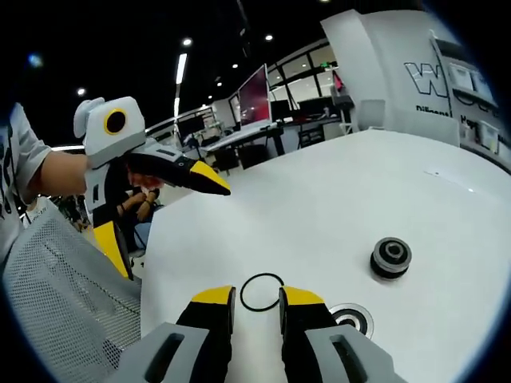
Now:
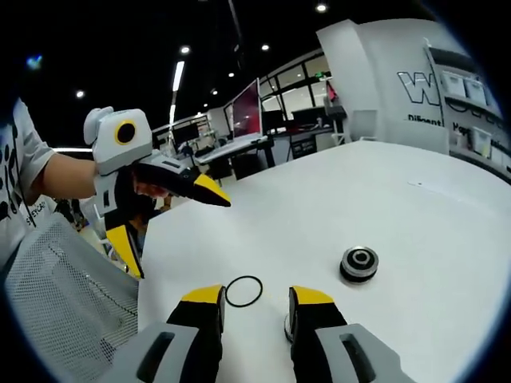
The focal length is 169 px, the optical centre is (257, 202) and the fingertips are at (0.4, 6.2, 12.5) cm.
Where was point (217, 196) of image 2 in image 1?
[215, 184]
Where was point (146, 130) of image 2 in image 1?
[138, 118]
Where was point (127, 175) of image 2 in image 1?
[120, 167]
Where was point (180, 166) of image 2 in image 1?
[175, 154]
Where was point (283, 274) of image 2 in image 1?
[305, 271]
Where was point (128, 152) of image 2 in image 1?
[119, 142]
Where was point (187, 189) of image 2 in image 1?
[183, 178]
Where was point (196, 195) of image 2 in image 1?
[192, 184]
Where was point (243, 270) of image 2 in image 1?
[257, 267]
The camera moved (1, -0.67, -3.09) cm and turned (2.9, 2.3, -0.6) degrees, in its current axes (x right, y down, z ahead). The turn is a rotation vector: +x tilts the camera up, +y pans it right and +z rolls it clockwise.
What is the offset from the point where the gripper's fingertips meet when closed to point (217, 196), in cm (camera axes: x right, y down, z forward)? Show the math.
Same point in image 1: (215, 184)
Lens distortion: small
With the camera's turn undone = (215, 184) rotated by (-2.9, -2.3, 0.6) degrees = (208, 192)
Parallax in x = 208 - 217 = -9 px, too small to triangulate
Estimated depth: about 17.9 cm
Right of the camera = (x - centre x) * depth / focal length = (217 - 257) * 17.9 / 169 = -4.2 cm
Down from the camera = (y - centre y) * depth / focal length = (196 - 202) * 17.9 / 169 = -0.6 cm
From the fingertips = (right, down, depth) - fingertips = (-4.2, -0.6, 17.9) - (0.4, 6.2, 12.5) = (-4.6, -6.8, 5.4) cm
Between the fingers? no
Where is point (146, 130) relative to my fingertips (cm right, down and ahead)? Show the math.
Same point in image 1: (138, 118)
Lens distortion: too large to triangulate
Estimated depth: about 15.5 cm
Right of the camera: about -13.1 cm
Down from the camera: about -8.6 cm
From the fingertips = (right, down, depth) - fingertips = (-13.1, -8.6, 15.5) - (0.4, 6.2, 12.5) = (-13.5, -14.8, 3.0) cm
Between the fingers? no
